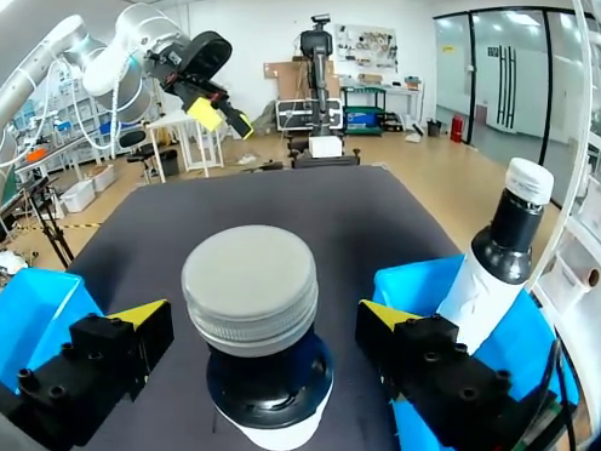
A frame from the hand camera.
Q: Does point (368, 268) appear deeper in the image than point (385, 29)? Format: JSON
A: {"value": false}
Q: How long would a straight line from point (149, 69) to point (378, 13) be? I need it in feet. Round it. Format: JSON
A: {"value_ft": 15}
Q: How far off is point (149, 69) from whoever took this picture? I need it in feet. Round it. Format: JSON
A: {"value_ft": 1}
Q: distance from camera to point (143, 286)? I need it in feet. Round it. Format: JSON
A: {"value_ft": 1}
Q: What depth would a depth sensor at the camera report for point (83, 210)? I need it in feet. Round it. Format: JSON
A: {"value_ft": 7}
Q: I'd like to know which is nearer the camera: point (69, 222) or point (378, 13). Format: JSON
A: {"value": "point (69, 222)"}
